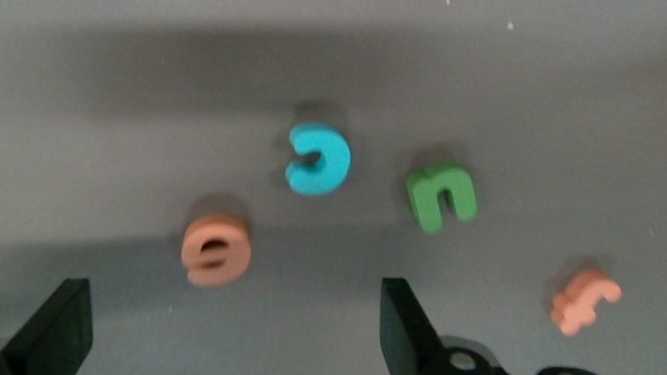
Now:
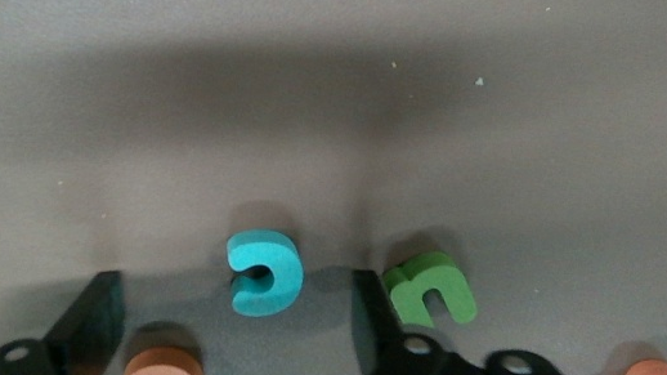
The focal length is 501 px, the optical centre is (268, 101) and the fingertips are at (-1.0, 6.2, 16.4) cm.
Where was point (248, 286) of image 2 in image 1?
[303, 167]
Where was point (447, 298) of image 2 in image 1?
[456, 198]
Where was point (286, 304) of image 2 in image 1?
[333, 187]
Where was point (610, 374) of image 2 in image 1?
[561, 277]
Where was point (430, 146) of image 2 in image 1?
[463, 73]
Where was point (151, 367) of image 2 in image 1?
[211, 226]
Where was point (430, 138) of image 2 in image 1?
[464, 67]
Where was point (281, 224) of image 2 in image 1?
[336, 119]
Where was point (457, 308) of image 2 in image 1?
[462, 208]
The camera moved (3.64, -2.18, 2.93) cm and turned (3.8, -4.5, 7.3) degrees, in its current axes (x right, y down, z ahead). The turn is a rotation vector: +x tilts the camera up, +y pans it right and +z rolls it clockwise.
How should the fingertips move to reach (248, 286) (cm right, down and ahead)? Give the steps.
Same point in image 1: (303, 167)
Lens distortion: small
Without the rotation = (303, 167) rotated by (-3.8, 4.5, -7.3) degrees = (354, 194)
Shift in x = 354 - 248 = 106 px
Pixels from centre = 354 - 268 = 86 px
Depth = (focal length · move right - pixels from centre · move ahead) / shift = (501 · 3.64 - 86 · 2.93) / 106 = (1823.64 - 251.98) / 106 = 1571.66 / 106 = 14.8 cm
Right of the camera = (x - centre x) · depth / focal length = (248 - 268) · 14.8 / 501 = -0.6 cm
Down from the camera = (y - centre y) · depth / focal length = (286 - 101) · 14.8 / 501 = 5.5 cm
From the fingertips = (right, down, depth) - fingertips = (-0.6, 5.5, 14.8) - (-1.0, 6.2, 16.4) = (0.4, -0.7, -1.6) cm
Is that point where the fingertips would close? yes
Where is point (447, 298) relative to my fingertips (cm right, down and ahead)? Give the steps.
Same point in image 1: (456, 198)
Lens distortion: small
Without the rotation = (456, 198) rotated by (-3.8, 4.5, -7.3) degrees = (519, 208)
Shift in y = 208 - 298 = -90 px
Pixels from centre = 208 - 101 = 107 px
Depth = (focal length · move down - pixels from centre · move ahead) / shift = (501 · (-2.18) - 107 · 2.93) / (-90) = (-1092.18 - 313.51) / (-90) = -1405.69 / (-90) = 15.6 cm
Right of the camera = (x - centre x) · depth / focal length = (447 - 268) · 15.6 / 501 = 5.6 cm
Down from the camera = (y - centre y) · depth / focal length = (298 - 101) · 15.6 / 501 = 6.1 cm
From the fingertips = (right, down, depth) - fingertips = (5.6, 6.1, 15.6) - (-1.0, 6.2, 16.4) = (6.6, -0.1, -0.8) cm
Is that point where the fingertips would close? no
